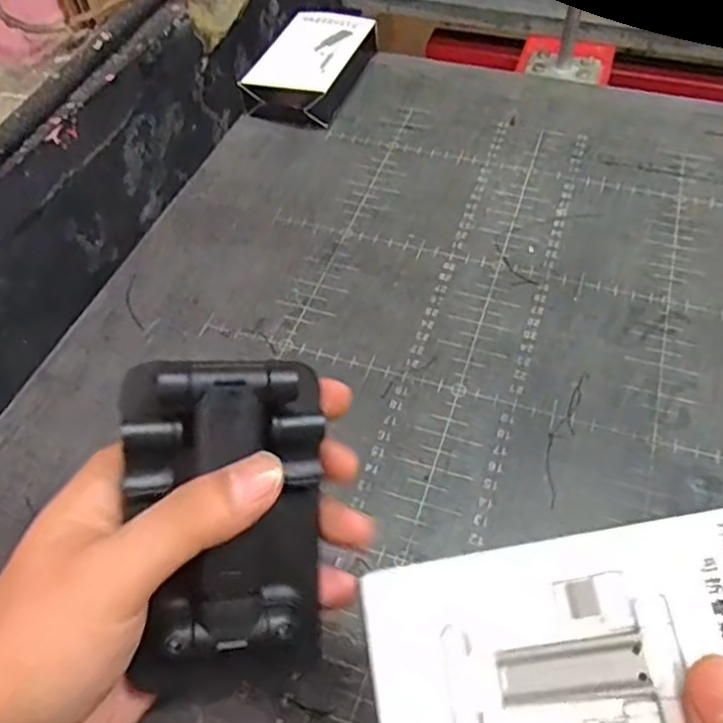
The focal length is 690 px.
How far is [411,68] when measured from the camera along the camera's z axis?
56.4cm

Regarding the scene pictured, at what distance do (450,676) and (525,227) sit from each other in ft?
1.028

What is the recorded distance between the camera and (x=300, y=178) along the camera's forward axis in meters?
0.482

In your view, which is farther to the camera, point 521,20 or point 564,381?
point 521,20

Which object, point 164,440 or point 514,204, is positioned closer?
point 164,440

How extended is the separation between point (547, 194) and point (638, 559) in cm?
32.7

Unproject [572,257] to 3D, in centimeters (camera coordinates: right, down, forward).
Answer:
(13.1, -6.4, 42.6)

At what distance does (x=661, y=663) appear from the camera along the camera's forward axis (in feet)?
0.582

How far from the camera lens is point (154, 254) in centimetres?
43.5

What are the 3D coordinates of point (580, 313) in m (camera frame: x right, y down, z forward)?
(0.126, -0.028, 0.397)

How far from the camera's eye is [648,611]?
0.182 meters

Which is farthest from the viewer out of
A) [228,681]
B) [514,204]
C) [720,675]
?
[514,204]

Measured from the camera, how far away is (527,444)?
13.55 inches

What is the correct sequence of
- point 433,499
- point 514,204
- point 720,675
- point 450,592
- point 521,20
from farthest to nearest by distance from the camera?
1. point 521,20
2. point 514,204
3. point 433,499
4. point 450,592
5. point 720,675

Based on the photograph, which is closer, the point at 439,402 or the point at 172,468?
the point at 172,468

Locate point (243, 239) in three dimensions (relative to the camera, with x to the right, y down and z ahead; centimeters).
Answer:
(-7.6, -7.9, 44.4)

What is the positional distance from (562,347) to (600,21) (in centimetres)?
38.3

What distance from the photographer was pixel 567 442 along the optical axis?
345 millimetres

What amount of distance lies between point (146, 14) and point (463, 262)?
68.0cm

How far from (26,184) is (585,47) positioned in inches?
22.34

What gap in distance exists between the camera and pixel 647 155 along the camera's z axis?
1.589ft

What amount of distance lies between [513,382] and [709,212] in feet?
0.646

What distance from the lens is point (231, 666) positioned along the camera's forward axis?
0.279 metres
